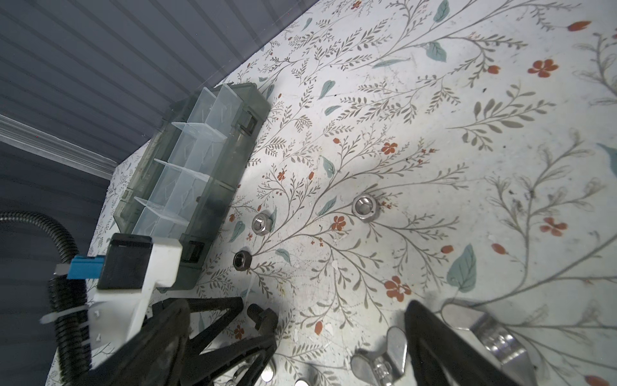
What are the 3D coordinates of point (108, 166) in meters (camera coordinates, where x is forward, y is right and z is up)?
(0.739, -0.644, 0.070)

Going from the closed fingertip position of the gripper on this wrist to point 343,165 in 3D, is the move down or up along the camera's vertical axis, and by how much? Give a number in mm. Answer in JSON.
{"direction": "up", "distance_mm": 75}

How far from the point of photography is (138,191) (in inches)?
20.81

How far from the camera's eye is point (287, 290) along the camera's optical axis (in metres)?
0.232

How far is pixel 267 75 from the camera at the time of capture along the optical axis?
399 millimetres

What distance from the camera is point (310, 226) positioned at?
0.802 ft

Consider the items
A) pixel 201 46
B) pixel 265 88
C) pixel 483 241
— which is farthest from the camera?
pixel 201 46

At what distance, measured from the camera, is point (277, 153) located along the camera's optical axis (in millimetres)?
316

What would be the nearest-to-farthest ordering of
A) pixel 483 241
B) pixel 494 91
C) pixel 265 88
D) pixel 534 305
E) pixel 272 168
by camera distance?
pixel 534 305 → pixel 483 241 → pixel 494 91 → pixel 272 168 → pixel 265 88

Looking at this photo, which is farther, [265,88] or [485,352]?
[265,88]

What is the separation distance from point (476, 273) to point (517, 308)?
2.6 centimetres

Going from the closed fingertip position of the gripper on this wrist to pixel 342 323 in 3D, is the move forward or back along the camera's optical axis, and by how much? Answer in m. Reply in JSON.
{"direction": "forward", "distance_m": 0.099}

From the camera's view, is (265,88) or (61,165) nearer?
(265,88)

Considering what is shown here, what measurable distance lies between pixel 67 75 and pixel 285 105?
1.770 ft

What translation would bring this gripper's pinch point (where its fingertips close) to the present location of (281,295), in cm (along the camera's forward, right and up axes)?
(14.1, -1.6, -5.8)

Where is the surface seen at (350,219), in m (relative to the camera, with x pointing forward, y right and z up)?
(0.222, 0.055, -0.031)

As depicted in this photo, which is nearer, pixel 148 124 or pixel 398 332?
pixel 398 332

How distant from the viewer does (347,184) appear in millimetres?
237

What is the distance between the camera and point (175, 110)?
1.912 ft

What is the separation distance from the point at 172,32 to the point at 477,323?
617mm

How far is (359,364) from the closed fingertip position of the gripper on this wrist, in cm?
12.4

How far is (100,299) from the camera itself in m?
0.145

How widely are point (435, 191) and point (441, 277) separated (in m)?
0.067

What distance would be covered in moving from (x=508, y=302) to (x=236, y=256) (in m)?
0.254

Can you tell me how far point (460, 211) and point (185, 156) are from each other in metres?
0.400

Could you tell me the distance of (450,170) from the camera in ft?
0.619

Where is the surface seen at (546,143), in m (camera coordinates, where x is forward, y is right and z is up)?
(0.161, 0.186, 0.031)
